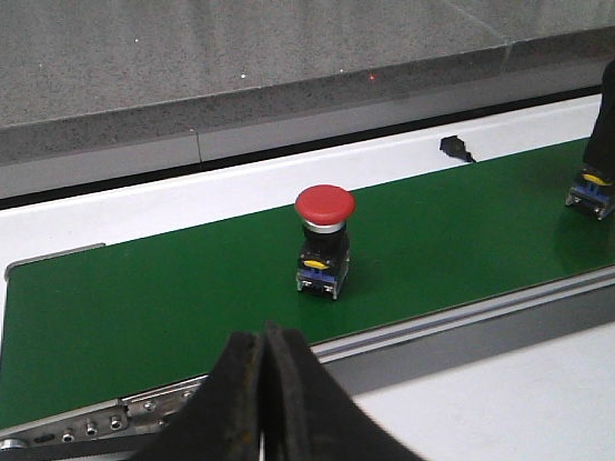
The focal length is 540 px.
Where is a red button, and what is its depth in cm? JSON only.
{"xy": [325, 204], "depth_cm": 33.4}
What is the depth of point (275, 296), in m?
0.393
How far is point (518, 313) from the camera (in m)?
0.397
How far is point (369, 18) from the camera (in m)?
0.711
